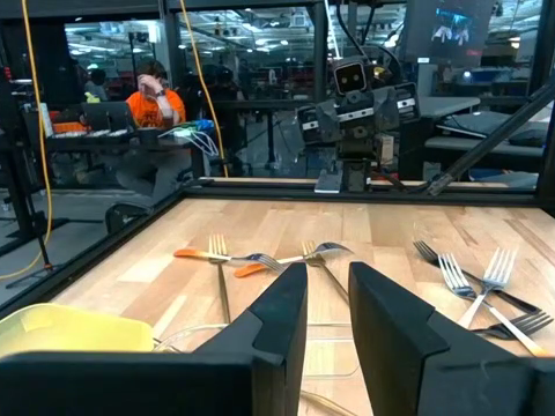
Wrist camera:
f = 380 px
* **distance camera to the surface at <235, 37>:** 11 feet
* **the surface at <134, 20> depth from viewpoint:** 12 feet
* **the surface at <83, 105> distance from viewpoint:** 9 feet
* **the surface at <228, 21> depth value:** 11 feet
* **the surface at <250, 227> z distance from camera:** 2 feet
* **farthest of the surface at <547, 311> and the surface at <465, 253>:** the surface at <465, 253>
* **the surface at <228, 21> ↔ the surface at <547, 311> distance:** 12 feet
